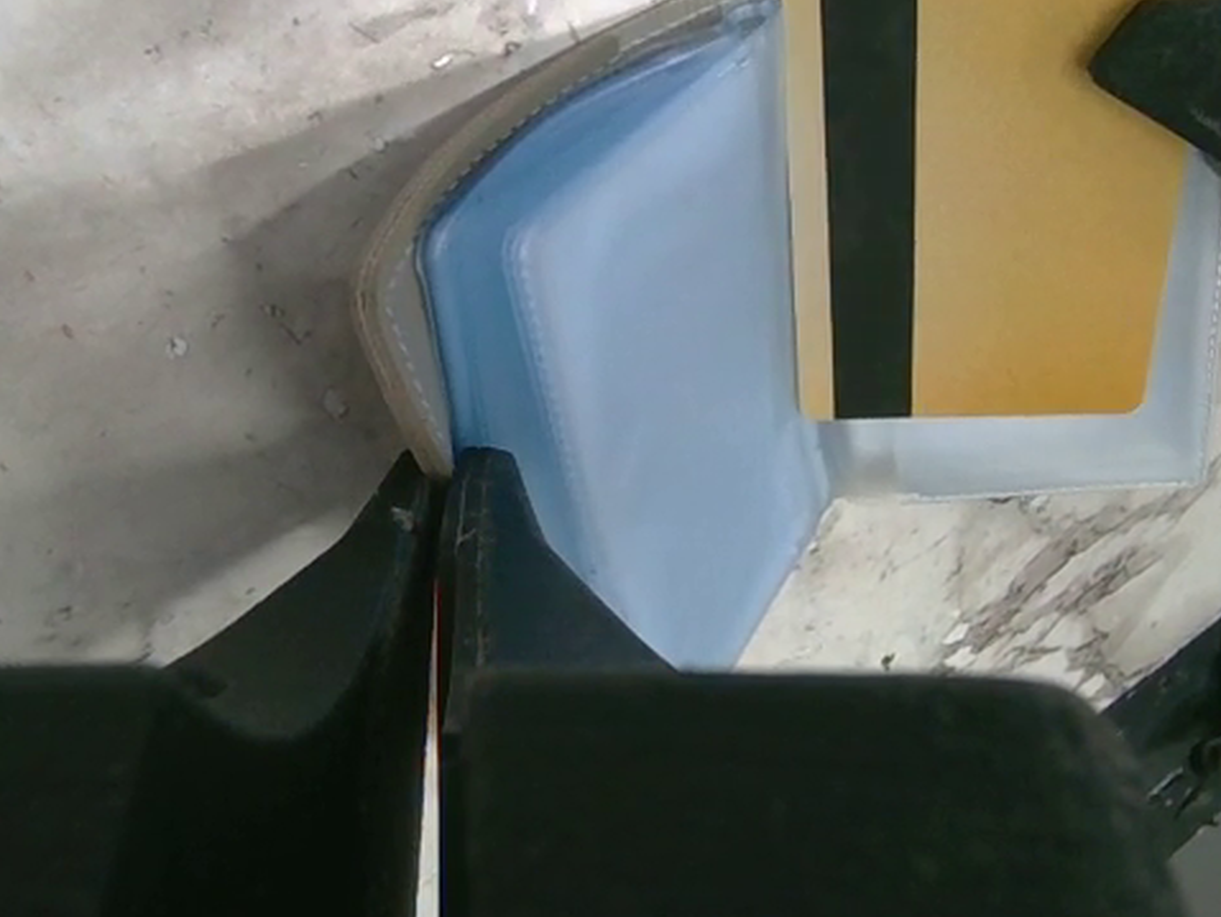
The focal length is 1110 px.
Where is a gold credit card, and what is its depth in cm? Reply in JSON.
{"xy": [984, 180], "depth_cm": 15.4}
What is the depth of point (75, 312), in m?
0.126
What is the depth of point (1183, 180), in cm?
15.4
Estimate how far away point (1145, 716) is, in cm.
35.9
